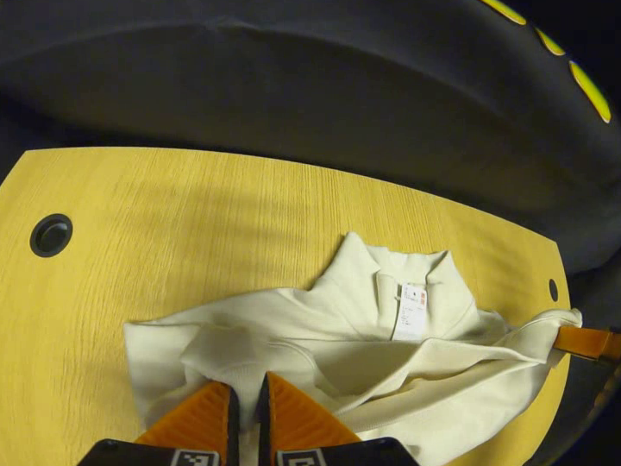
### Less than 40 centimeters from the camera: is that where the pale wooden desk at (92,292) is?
yes

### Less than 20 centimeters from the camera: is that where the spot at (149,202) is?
no

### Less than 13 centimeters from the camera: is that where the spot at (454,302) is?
no

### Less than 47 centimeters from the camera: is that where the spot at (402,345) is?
yes

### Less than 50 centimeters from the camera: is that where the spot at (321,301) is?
yes

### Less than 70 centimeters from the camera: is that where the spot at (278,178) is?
yes

